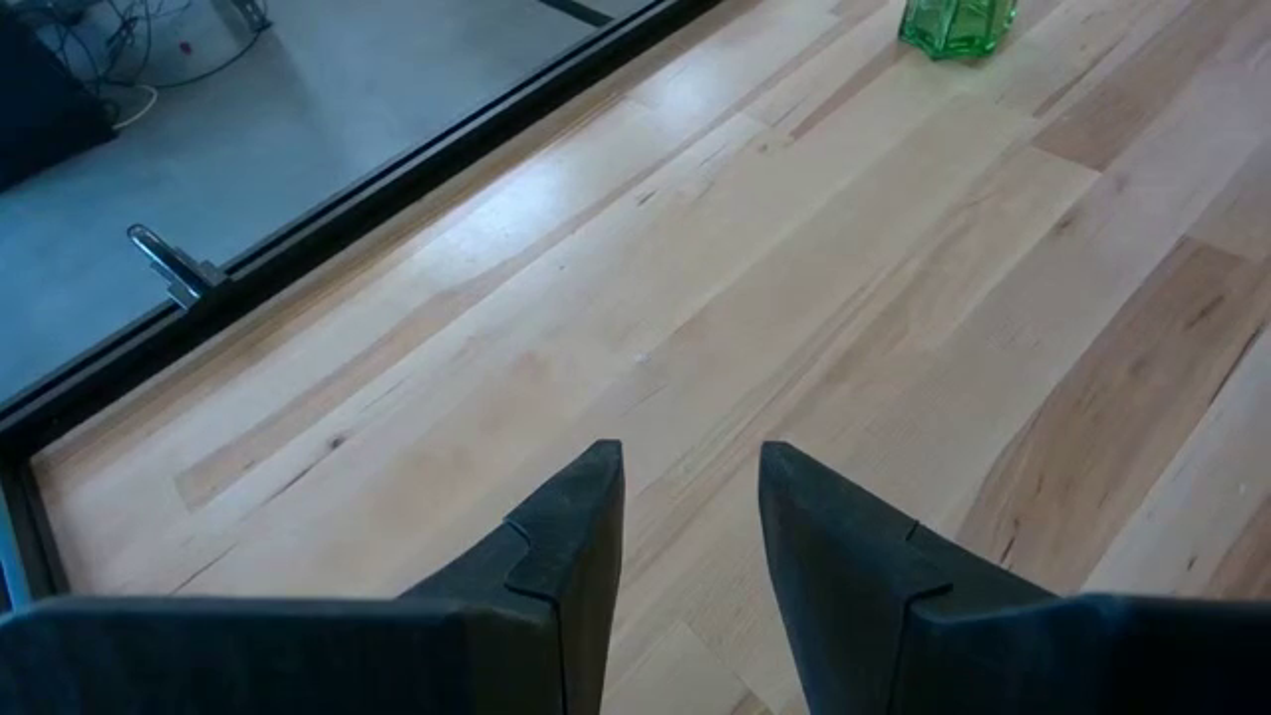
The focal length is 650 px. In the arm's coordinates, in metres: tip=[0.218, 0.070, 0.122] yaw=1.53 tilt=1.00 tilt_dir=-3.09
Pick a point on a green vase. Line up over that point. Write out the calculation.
Green vase: at (956, 28)
Where the gripper would land: (729, 664)
Error right in the picture ~ 0.163 m
Error up in the picture ~ 0.340 m
Picture right, in the arm's axes = (cos(yaw), sin(yaw)) = (cos(1.53), sin(1.53)) = (0.041, 0.999)
Picture up, in the arm's axes = (-sin(yaw), cos(yaw)) = (-0.999, 0.041)
Move = error right * picture right + error up * picture up = 0.163 * (0.041, 0.999) + 0.340 * (-0.999, 0.041) = (-0.333, 0.177) m
Target = tip + move = (0.218, 0.070) + (-0.333, 0.177) = (-0.115, 0.247) m
Distance to move = sqrt((-0.333)**2 + 0.177**2) = 0.377 m
Lined up before moving (within 0.02 m)? 0.377 >= 0.02, so no
